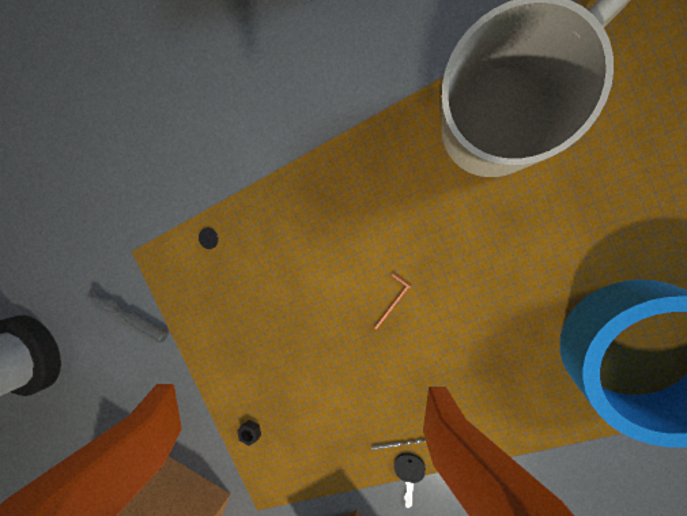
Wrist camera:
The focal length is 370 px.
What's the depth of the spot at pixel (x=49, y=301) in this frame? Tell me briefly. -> From where the picture was taken, the spot at pixel (x=49, y=301) is about 15.6 in away.
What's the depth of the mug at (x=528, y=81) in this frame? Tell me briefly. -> From where the picture was taken, the mug at (x=528, y=81) is about 10.1 in away.
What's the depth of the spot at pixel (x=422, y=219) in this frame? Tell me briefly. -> From where the picture was taken, the spot at pixel (x=422, y=219) is about 11.4 in away.
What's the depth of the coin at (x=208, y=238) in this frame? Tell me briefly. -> From where the picture was taken, the coin at (x=208, y=238) is about 13.2 in away.
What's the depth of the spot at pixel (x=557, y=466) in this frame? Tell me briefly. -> From where the picture was taken, the spot at pixel (x=557, y=466) is about 11.3 in away.
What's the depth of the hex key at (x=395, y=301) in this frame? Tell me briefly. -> From where the picture was taken, the hex key at (x=395, y=301) is about 11.8 in away.
